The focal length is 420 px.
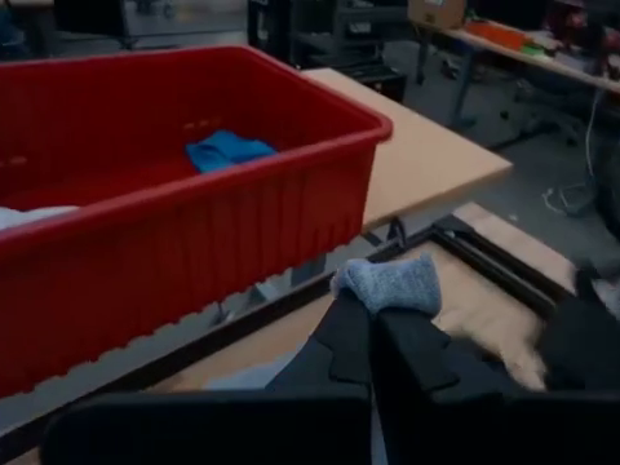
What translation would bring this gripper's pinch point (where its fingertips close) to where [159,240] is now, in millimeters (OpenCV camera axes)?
(-174, -11, 339)

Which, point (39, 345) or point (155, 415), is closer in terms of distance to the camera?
point (155, 415)

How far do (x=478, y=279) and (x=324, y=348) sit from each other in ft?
2.312

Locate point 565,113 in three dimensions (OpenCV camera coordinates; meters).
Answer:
(2.162, -1.014, 3.381)

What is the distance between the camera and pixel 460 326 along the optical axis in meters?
0.622

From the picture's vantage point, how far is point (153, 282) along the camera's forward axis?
0.476 metres

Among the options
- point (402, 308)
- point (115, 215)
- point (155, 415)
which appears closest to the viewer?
point (155, 415)

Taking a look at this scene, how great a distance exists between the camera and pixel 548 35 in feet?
9.160

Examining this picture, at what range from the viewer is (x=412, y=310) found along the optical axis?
8.9 cm

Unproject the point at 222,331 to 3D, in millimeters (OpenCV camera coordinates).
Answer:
(-115, 131, 563)

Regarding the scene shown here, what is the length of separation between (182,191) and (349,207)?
0.908 ft

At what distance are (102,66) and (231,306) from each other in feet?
1.485

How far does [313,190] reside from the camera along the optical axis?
555mm

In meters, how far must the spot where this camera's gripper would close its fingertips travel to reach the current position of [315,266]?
0.580

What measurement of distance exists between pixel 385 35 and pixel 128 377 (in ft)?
11.839

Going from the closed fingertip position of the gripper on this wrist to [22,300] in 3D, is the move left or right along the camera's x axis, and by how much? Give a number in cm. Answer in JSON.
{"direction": "left", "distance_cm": 27.6}

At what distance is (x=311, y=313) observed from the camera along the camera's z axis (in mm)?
622

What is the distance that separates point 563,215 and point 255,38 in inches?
118.96

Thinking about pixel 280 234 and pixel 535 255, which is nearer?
pixel 280 234

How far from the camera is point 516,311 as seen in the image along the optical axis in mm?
652

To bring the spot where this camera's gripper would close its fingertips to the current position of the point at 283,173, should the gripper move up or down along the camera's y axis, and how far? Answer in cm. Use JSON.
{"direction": "up", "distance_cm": 9.0}

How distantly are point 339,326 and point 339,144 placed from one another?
1.526 feet

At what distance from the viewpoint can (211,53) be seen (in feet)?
2.613

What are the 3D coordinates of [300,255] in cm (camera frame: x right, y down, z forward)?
(-1.3, 3.3, 61.9)

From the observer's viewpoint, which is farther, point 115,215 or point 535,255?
point 535,255

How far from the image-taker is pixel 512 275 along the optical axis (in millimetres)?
701

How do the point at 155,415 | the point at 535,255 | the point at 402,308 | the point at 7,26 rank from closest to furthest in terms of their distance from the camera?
the point at 155,415, the point at 402,308, the point at 535,255, the point at 7,26
